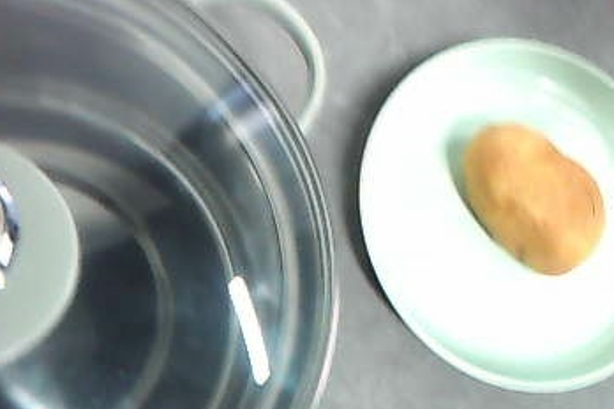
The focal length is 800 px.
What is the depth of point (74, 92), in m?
0.34
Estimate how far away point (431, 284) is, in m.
0.45
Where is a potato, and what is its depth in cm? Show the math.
Position in the image: (533, 194)
Endpoints: (469, 145), (594, 249)
Size in pixels = sqrt((594 - 469)^2 + (249 - 145)^2) = 163 px
Actual size ≈ 9.1 cm
Distance = focal length * actual size / size in pixels = 800 * 9.1 / 163 = 44.7 cm
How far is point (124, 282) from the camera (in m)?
0.37
